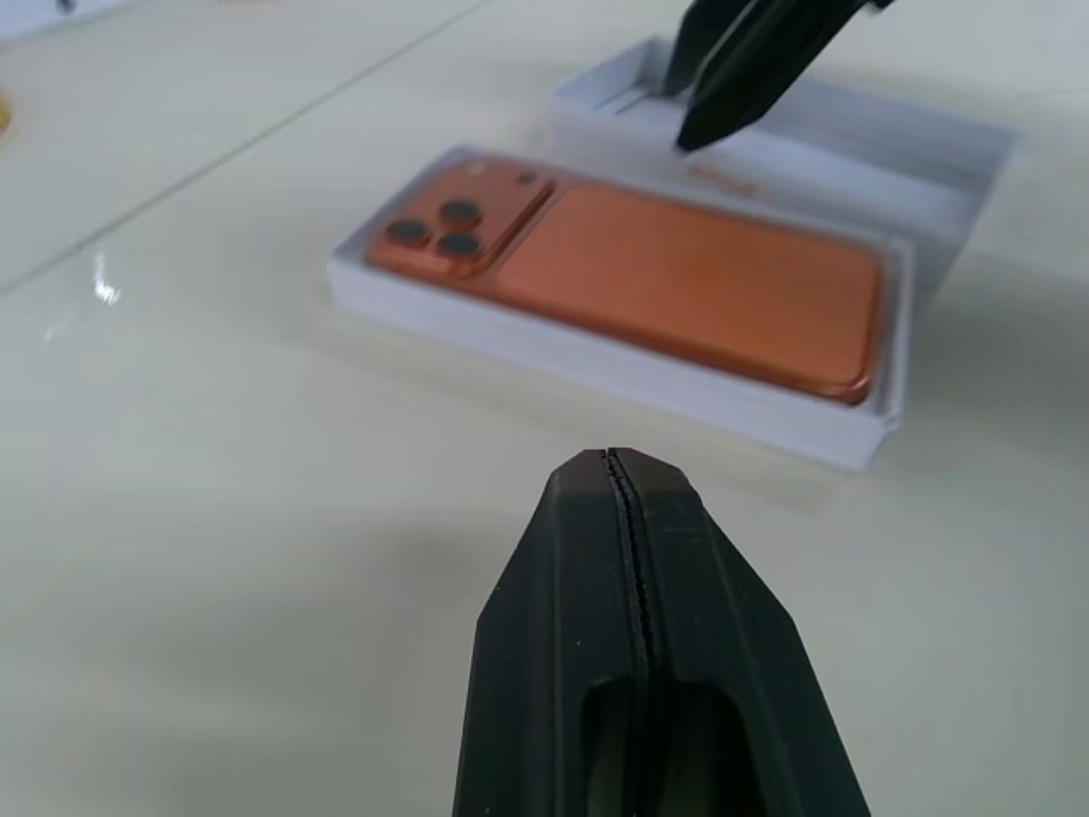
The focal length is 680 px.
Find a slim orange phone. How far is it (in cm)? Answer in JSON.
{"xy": [810, 307], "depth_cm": 20.3}
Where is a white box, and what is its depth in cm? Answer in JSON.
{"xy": [841, 434], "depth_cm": 18.0}
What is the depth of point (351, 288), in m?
0.218
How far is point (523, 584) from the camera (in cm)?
6.8
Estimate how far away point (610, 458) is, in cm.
8.8
